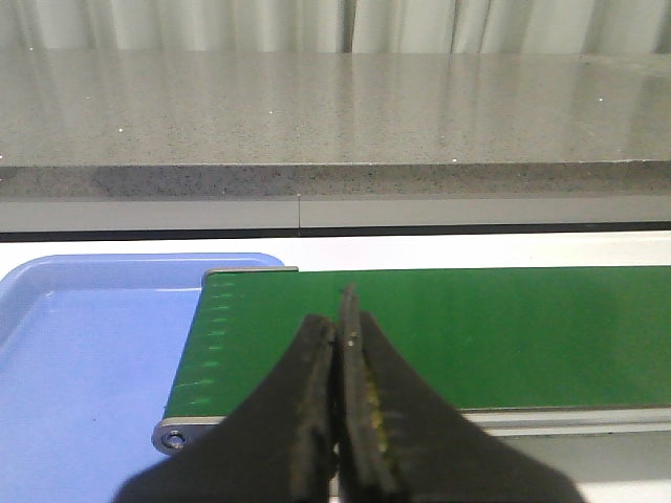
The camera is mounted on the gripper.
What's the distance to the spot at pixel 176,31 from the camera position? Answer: Approx. 108.8 centimeters.
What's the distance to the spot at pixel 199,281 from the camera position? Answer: Approx. 51.3 centimeters.
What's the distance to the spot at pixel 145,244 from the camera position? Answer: Approx. 59.2 centimeters.
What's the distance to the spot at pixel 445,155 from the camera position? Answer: Approx. 59.4 centimeters.
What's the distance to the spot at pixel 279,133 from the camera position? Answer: Approx. 65.5 centimeters.
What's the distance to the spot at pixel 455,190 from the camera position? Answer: Approx. 58.7 centimeters.
